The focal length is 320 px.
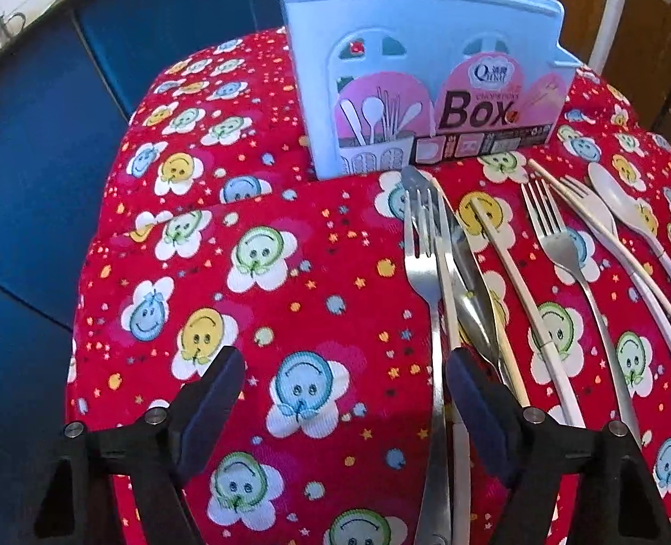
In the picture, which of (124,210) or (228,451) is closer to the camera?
(228,451)

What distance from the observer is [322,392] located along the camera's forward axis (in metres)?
0.129

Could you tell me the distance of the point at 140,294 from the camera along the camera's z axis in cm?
16.1

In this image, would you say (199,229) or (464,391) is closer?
(464,391)

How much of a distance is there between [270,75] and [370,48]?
0.613 feet

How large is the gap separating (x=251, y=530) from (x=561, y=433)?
0.126 metres

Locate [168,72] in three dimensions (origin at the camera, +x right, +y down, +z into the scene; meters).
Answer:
(-0.226, -0.263, 0.316)

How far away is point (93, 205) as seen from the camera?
0.441 m

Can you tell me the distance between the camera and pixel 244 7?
58.0 centimetres

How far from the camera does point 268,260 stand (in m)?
0.160

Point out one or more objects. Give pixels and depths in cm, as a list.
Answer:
- red flowered tablecloth (279, 274): 15.6 cm
- light blue utensil box (421, 85): 13.2 cm
- steel fork (424, 275): 14.6 cm
- steel knife (463, 265): 14.3 cm

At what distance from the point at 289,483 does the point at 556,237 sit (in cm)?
18.3

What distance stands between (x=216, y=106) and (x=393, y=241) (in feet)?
0.678

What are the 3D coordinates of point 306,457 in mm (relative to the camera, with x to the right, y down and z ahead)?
(-13, 77, 115)

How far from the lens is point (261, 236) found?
16.8 cm

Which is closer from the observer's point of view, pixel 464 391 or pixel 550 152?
pixel 464 391

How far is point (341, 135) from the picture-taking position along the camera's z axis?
0.511ft

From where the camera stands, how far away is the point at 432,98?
0.458 feet
